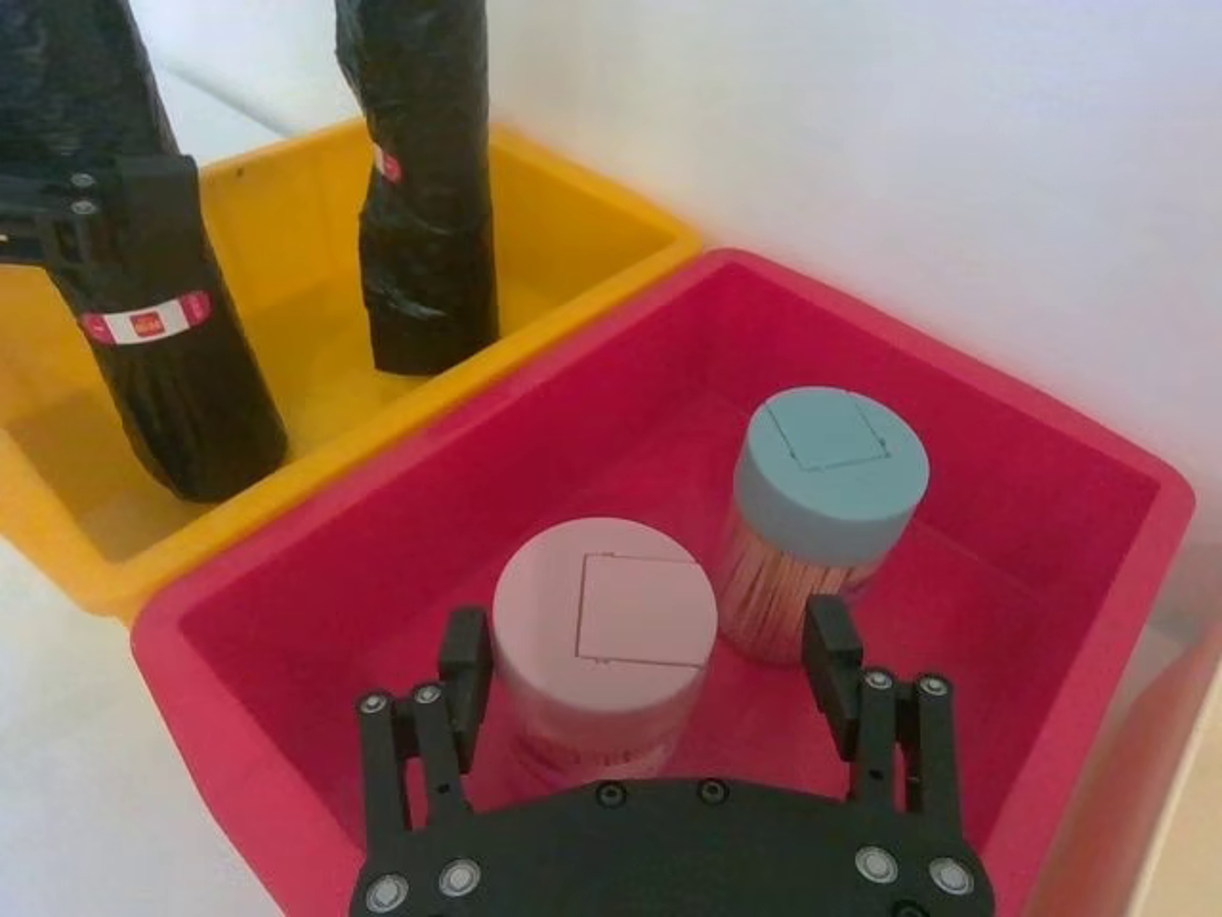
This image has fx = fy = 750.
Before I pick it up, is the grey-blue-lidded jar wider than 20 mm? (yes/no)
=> yes
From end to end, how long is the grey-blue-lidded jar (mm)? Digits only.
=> 85
